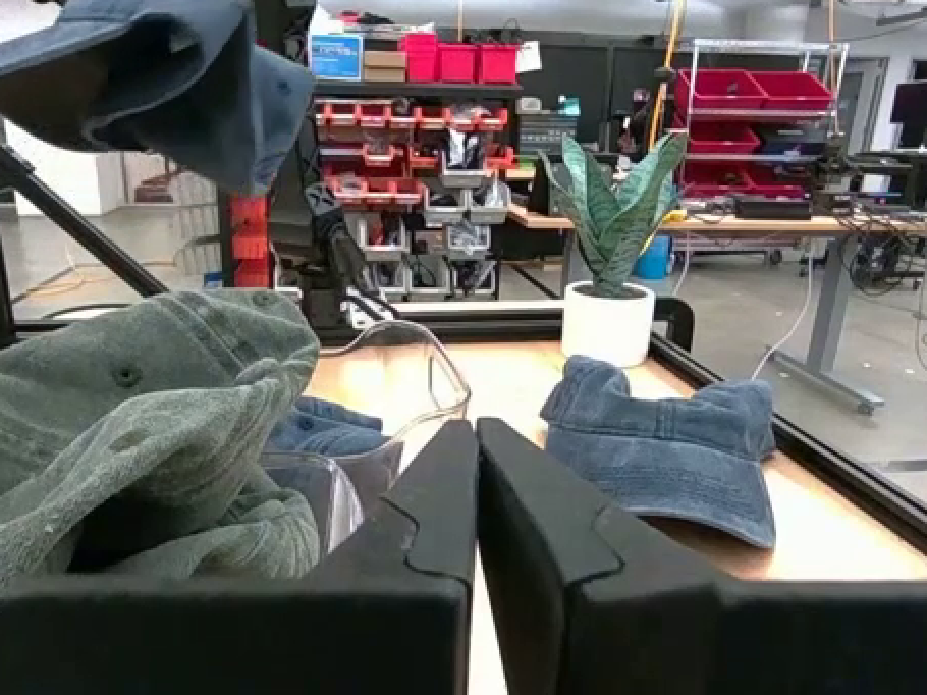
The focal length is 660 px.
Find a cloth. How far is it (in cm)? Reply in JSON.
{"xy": [671, 453], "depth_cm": 42.7}
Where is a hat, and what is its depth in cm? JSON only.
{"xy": [145, 74], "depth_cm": 32.4}
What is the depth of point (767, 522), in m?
0.403
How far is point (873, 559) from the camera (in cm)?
38.9
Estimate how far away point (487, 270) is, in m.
2.497
